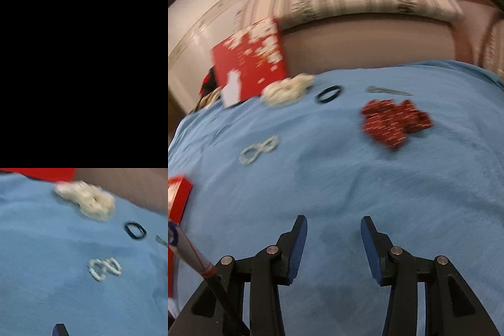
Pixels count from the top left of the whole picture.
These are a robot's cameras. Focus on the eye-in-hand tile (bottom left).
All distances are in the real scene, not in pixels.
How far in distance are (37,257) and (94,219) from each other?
169 millimetres

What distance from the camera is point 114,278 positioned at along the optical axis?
278mm

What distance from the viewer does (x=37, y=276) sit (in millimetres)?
217

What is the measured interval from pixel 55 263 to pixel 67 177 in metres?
0.261

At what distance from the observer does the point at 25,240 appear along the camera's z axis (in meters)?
0.244

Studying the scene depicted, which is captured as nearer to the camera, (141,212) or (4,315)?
(4,315)

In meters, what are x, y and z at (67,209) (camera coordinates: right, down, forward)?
(-0.027, -0.076, 0.352)

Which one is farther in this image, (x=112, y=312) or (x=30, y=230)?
(x=30, y=230)

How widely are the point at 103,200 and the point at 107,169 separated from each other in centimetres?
19.4

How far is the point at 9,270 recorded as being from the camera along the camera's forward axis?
206 mm

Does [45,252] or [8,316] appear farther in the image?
[45,252]

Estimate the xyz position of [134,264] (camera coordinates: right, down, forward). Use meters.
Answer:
(0.085, 0.018, 0.320)

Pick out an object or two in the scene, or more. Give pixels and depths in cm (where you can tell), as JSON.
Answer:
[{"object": "black hair tie", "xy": [134, 229]}, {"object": "thin metal clip", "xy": [167, 245], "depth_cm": 44.5}, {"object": "cream scrunchie", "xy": [87, 199], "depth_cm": 35.9}]

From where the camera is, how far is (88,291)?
0.238 metres

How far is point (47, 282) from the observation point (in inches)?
8.57

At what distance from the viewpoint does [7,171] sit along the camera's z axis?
0.377 metres

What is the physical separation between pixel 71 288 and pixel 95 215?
7.34 inches

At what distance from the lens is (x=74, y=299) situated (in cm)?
21.9
